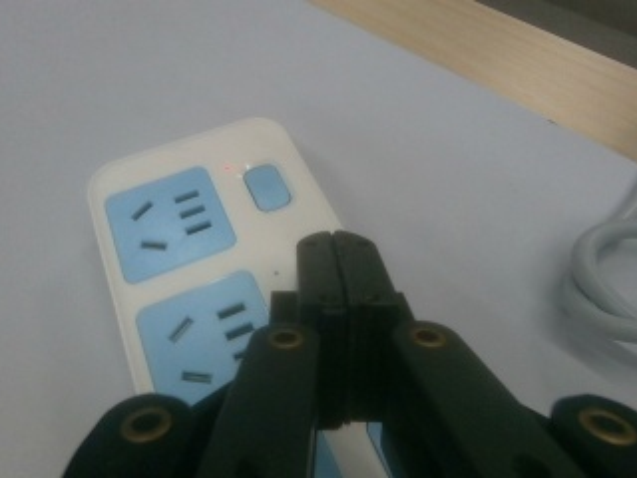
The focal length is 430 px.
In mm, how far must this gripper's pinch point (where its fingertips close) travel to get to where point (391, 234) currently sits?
62

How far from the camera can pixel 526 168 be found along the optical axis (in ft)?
0.62

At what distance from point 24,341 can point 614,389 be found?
194 mm

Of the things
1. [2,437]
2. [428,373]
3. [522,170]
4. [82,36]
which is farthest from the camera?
[82,36]

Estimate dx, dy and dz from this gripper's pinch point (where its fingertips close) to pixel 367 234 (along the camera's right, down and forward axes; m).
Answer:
(0.016, -0.008, 0.055)

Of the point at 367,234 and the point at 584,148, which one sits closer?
the point at 367,234

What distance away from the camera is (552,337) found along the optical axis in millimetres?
151

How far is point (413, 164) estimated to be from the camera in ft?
0.61

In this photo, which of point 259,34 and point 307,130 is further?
point 259,34

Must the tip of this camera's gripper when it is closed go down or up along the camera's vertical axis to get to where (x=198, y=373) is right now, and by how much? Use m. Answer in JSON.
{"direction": "down", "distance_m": 0.028}

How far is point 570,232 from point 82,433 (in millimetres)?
186

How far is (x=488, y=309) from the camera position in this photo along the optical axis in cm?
15.5

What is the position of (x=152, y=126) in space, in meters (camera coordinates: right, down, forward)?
(-0.075, -0.051, 0.191)

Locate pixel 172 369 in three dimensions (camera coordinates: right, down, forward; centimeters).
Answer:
(-3.8, 3.4, 10.9)

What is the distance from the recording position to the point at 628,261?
0.17m

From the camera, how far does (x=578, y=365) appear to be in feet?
0.48

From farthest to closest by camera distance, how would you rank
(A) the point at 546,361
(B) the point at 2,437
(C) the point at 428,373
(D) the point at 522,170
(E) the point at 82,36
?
(E) the point at 82,36
(D) the point at 522,170
(A) the point at 546,361
(B) the point at 2,437
(C) the point at 428,373

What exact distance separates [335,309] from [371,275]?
1.3 cm

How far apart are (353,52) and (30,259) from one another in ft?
0.58

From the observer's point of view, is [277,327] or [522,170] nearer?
[277,327]

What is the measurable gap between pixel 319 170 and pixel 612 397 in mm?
129

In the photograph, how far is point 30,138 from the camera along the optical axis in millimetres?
184

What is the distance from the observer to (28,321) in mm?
143

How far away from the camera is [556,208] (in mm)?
178

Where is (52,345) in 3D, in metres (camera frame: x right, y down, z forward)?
(-0.089, 0.036, 0.140)

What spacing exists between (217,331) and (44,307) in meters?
0.08

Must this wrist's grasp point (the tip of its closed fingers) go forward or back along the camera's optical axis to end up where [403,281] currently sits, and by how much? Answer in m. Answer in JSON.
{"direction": "forward", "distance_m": 0.046}
